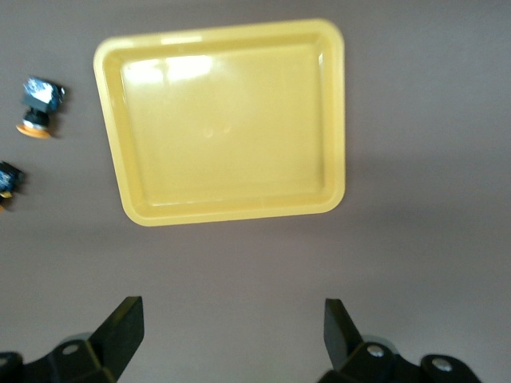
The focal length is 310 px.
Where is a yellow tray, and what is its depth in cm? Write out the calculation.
Position in the image: (224, 117)
Endpoints: (108, 134), (343, 113)
Span in the image = sqrt((343 - 108)^2 + (134 - 113)^2) = 236 px
Actual span ≈ 33.4 cm
Depth = focal length * actual span / span in the image = 310 * 33.4 / 236 = 43.9 cm
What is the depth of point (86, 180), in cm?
48.6
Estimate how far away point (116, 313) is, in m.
0.130
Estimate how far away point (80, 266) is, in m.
0.527
